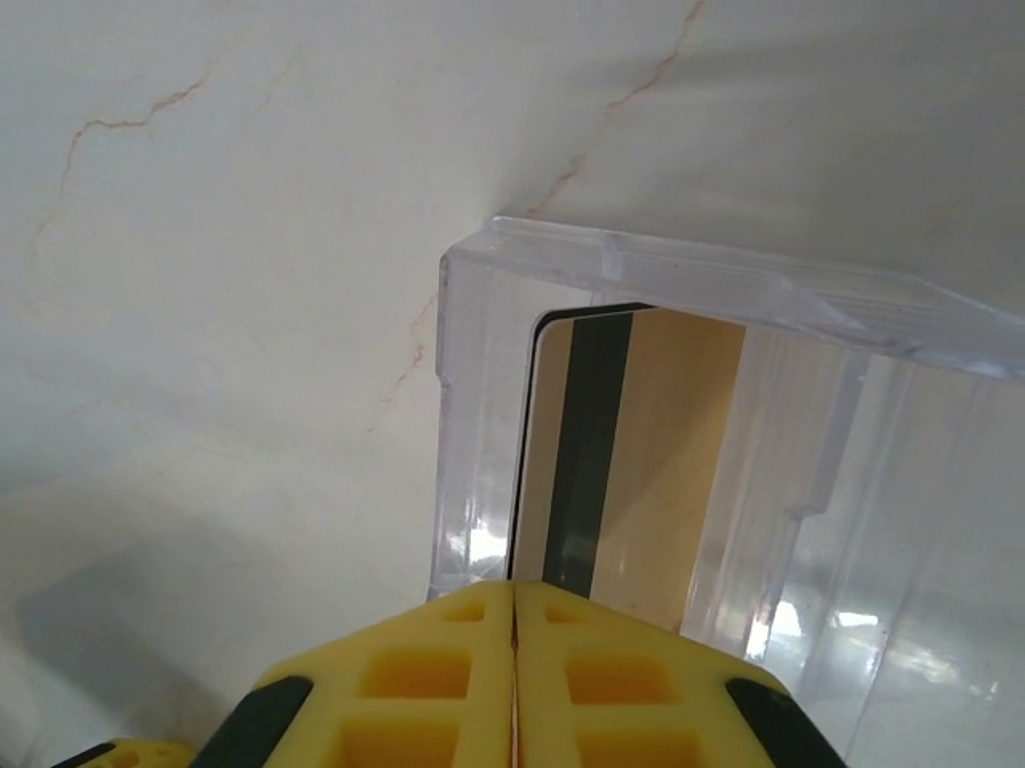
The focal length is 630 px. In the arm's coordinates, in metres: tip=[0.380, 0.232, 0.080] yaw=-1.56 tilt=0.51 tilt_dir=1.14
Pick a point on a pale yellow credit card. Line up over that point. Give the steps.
Pale yellow credit card: at (641, 448)
Spot straight below the gripper: (556, 562)
Gap right in the image ≈ 0.008 m
Gap up in the image ≈ 0.016 m
Image right, in the arm's axes = (cos(yaw), sin(yaw)) = (cos(-1.56), sin(-1.56)) = (0.011, -1.000)
Image up, in the arm's axes = (-sin(yaw), cos(yaw)) = (1.000, 0.011)
Move = gap right × image right + gap up × image up = 0.008 × (0.011, -1.000) + 0.016 × (1.000, 0.011) = (0.016, -0.008) m
Goal = tip + move = (0.380, 0.232) + (0.016, -0.008) = (0.396, 0.224) m
Length of the move = √(0.016² + (-0.008)²) = 0.018 m
Lined up already (within 0.02 m)? 0.018 < 0.02, so yes
